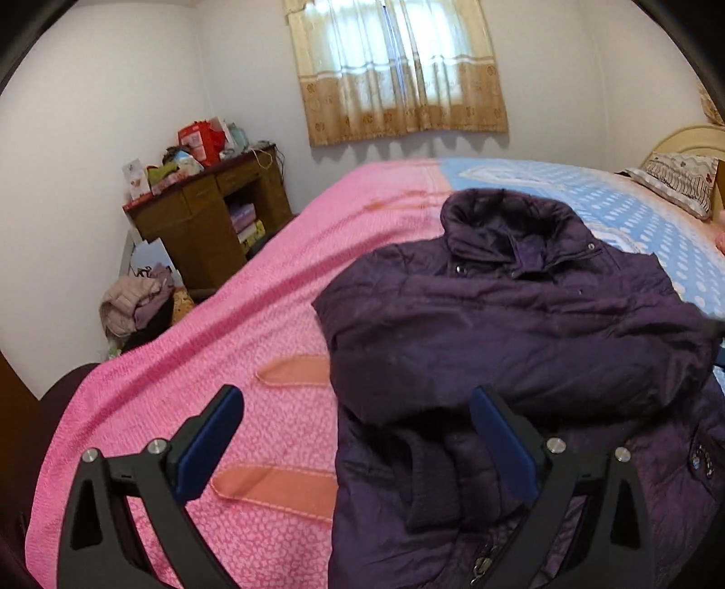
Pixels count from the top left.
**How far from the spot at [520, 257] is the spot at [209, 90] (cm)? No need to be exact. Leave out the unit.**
275

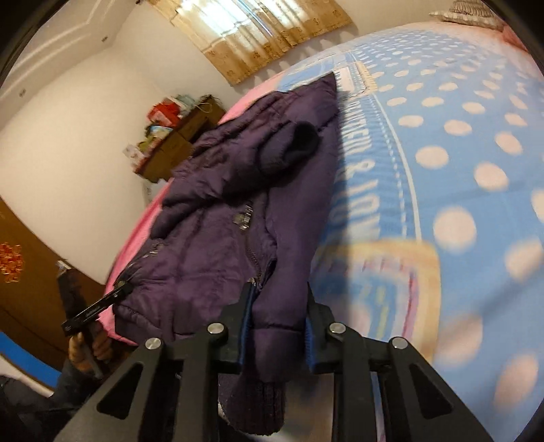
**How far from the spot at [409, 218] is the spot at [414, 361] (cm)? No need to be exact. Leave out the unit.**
11

